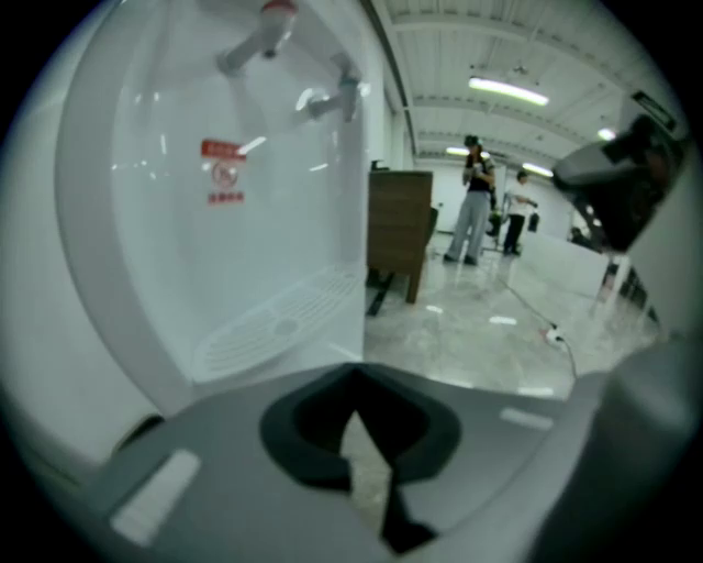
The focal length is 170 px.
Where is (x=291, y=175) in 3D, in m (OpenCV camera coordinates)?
(-0.058, -0.100, 0.137)

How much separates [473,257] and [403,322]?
65.08 inches

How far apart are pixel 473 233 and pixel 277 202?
228.3cm

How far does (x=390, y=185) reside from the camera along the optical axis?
0.798m

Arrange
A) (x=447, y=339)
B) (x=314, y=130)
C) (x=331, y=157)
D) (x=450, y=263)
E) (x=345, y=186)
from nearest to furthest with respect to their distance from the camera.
1. (x=314, y=130)
2. (x=331, y=157)
3. (x=345, y=186)
4. (x=447, y=339)
5. (x=450, y=263)

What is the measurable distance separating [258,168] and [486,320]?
1.171 metres

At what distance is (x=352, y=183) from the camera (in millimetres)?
213

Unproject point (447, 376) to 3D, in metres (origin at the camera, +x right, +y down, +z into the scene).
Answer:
(0.358, 0.363, 0.527)

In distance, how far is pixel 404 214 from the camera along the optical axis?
0.830 m

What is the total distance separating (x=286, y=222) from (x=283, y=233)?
1.1 cm

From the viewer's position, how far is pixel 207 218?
8.3 cm

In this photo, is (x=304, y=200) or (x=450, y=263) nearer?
(x=304, y=200)

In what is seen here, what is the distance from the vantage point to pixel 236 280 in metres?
0.111

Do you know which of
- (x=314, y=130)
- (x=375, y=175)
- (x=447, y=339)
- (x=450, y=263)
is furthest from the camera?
(x=450, y=263)

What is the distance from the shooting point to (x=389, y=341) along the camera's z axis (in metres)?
0.715

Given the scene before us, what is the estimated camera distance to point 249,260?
11.9 centimetres

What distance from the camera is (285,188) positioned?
0.443ft

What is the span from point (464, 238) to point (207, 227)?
7.852ft

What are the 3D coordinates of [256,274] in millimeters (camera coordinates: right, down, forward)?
(-80, -5, 127)

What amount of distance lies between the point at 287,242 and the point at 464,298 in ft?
4.182

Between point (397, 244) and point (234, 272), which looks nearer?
point (234, 272)

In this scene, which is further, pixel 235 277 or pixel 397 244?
pixel 397 244

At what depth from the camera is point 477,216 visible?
64.52 inches
